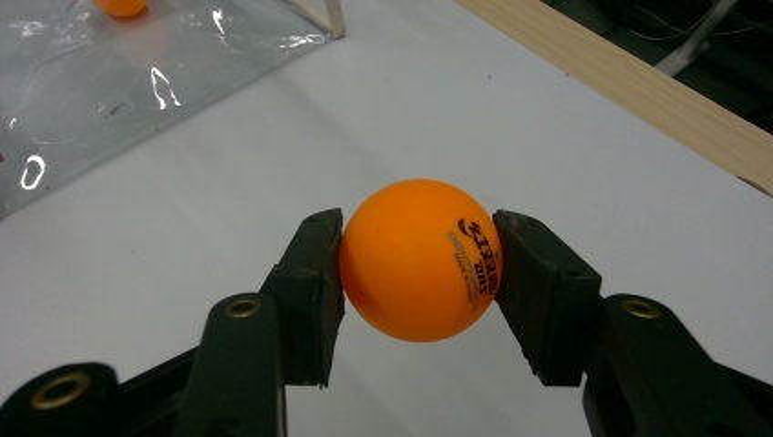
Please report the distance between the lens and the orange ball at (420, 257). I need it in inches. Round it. 3
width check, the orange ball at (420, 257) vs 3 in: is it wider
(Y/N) N
